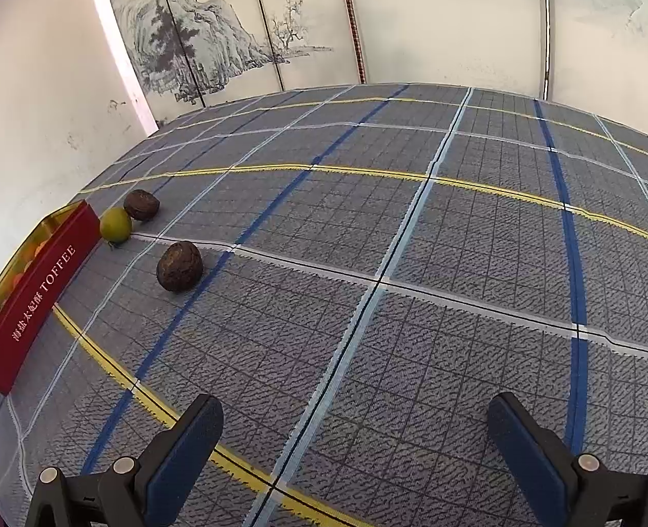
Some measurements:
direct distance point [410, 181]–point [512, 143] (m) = 0.132
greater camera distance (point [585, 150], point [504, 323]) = point [585, 150]
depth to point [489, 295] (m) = 0.139
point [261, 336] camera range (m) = 0.153
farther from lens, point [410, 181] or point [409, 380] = point [410, 181]
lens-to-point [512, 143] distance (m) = 0.253
